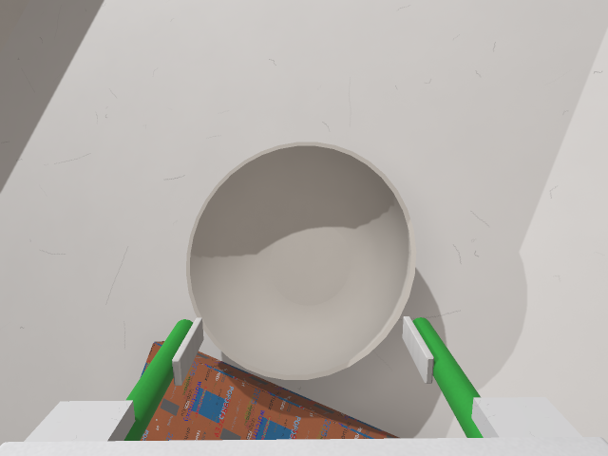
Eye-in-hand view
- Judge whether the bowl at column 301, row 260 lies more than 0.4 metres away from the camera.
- no
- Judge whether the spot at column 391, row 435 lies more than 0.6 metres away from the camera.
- no
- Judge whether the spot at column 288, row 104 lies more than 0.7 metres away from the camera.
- no
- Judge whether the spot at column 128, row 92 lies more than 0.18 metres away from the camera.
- yes
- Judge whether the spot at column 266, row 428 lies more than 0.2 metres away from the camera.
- yes
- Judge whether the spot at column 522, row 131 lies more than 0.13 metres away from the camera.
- yes
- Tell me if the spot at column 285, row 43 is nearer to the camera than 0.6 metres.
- yes
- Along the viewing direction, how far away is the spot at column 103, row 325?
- 0.356 metres.
